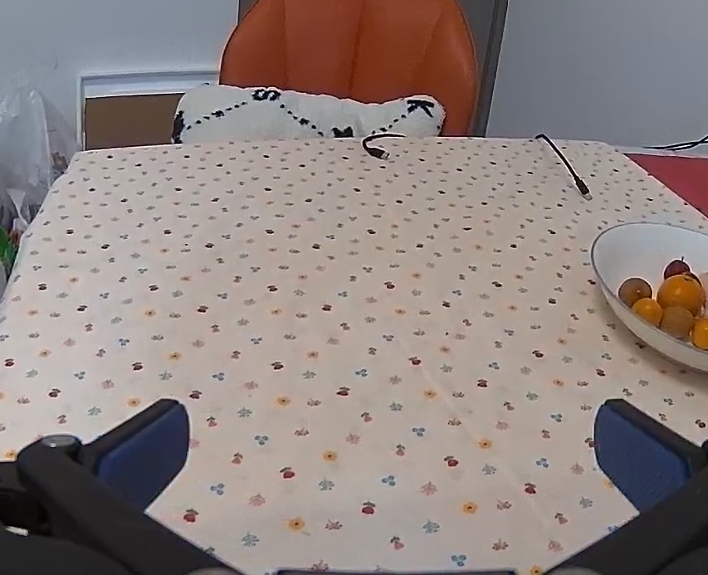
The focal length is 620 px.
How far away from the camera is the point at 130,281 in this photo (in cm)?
44.0

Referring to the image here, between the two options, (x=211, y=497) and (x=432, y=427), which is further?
(x=432, y=427)

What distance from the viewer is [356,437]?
1.097 ft

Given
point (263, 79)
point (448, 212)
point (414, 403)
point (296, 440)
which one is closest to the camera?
point (296, 440)

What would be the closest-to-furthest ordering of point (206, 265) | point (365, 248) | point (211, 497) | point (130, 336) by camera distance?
point (211, 497) → point (130, 336) → point (206, 265) → point (365, 248)

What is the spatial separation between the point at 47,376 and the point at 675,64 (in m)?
1.370

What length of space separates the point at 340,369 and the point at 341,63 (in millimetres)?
862

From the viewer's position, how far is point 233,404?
347 mm

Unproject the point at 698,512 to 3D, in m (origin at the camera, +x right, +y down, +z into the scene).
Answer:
(0.045, 0.031, 0.070)

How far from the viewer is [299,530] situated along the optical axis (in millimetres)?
280

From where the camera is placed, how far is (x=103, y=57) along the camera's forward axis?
1.644 meters

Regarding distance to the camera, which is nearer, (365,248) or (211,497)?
(211,497)

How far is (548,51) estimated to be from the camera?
1.678 metres

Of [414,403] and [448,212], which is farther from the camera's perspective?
[448,212]

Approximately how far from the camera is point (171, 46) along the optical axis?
5.539 ft

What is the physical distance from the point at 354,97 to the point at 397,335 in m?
0.816

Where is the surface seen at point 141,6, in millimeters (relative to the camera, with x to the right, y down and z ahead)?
(-633, -809, 1597)

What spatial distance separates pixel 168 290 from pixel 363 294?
0.466 ft

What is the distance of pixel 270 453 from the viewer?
0.320 m

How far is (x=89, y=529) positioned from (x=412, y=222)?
50.2cm

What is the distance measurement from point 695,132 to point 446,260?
3.258ft

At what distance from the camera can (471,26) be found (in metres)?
1.890

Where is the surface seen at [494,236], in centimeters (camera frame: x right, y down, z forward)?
(12.6, -4.6, 54.6)
